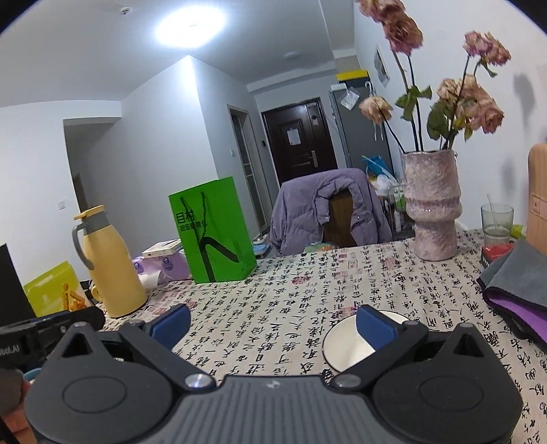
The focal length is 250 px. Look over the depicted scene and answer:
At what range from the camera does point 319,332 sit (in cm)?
40.9

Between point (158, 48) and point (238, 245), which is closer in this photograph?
point (238, 245)

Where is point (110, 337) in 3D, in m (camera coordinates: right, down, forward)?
(-0.059, 0.033, 0.073)

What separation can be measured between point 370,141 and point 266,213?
227.3 centimetres

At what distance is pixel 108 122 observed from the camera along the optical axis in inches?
120.81

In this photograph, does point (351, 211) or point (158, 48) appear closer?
point (351, 211)

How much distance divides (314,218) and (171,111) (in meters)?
2.709

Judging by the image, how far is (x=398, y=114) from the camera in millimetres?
1846

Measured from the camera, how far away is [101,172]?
3410 millimetres

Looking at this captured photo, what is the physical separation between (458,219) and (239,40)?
3237 millimetres

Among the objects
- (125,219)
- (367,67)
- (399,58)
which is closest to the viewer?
(399,58)

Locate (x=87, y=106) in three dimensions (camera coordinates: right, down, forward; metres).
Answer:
(-2.619, -1.970, 2.433)

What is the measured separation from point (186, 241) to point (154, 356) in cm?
69.8

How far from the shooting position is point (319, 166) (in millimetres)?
4813

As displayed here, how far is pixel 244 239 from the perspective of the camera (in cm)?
73.9

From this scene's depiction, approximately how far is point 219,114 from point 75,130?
249.3 centimetres

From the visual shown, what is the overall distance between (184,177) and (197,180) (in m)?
0.203

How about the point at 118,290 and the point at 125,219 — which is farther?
the point at 125,219

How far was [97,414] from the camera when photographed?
35 mm

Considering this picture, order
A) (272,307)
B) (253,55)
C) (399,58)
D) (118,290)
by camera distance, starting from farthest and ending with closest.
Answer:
(253,55), (399,58), (118,290), (272,307)

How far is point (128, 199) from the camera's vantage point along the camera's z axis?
3.432m

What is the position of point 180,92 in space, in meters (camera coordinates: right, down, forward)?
(-1.205, -1.988, 2.681)

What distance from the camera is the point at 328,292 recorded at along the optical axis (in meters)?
0.530
